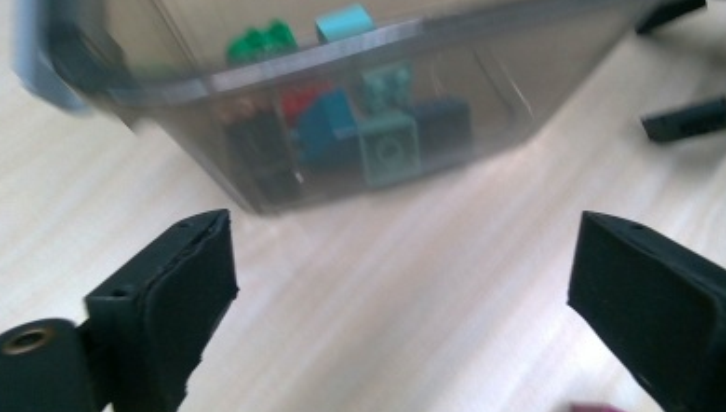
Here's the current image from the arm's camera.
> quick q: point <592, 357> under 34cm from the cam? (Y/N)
Y
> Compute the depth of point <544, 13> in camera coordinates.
approx. 12.2cm
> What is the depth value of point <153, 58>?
approx. 17.6cm
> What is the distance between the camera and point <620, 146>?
approx. 25.4cm
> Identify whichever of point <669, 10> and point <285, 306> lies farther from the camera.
point <669, 10>
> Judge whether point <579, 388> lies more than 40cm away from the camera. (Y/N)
N
